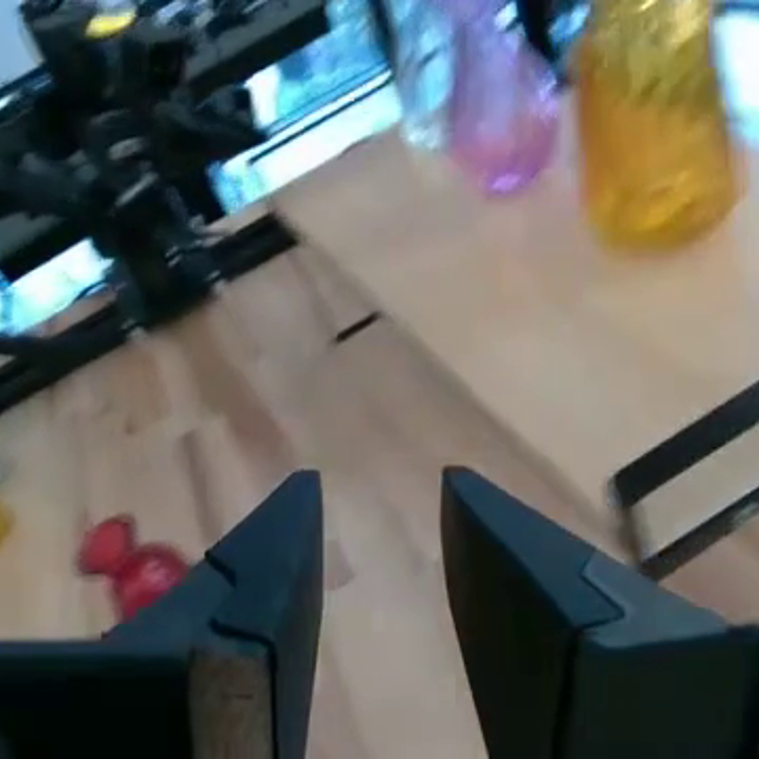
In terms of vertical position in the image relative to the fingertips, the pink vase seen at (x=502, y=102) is further up.
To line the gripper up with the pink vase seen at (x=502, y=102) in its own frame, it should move 89 mm to the right and 67 mm up.
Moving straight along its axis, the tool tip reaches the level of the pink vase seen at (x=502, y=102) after 299 mm.
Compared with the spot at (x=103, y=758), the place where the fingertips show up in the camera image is higher.
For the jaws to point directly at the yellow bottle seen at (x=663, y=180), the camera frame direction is up.
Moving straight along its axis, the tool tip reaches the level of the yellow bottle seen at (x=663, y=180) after 196 mm.
